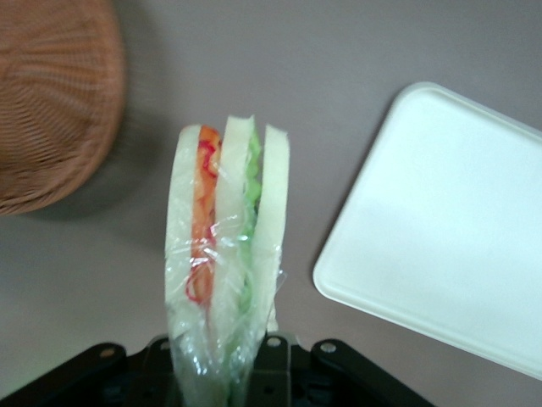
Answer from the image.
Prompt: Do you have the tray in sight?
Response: yes

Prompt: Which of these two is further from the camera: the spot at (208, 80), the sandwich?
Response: Of the spot at (208, 80) and the sandwich, the one sitting further away is the spot at (208, 80).

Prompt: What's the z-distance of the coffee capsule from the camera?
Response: This photo doesn't show any coffee capsule.

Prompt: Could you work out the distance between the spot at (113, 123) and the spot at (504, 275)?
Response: Measured in 3D, the distance from the spot at (113, 123) to the spot at (504, 275) is 484 mm.

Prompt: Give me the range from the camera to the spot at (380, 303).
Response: In this image, the depth of the spot at (380, 303) is roughly 417 mm.

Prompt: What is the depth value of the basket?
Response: The estimated depth of the basket from the camera is 349 mm.

